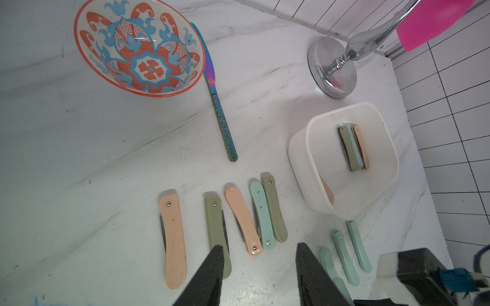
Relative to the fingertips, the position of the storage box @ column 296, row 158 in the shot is higher.
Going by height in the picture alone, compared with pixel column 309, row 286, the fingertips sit higher.
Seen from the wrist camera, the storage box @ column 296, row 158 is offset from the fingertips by 7.3 centimeters to the right.
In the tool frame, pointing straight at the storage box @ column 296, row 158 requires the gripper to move down.
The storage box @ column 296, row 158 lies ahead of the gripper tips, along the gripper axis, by 19.3 centimeters.
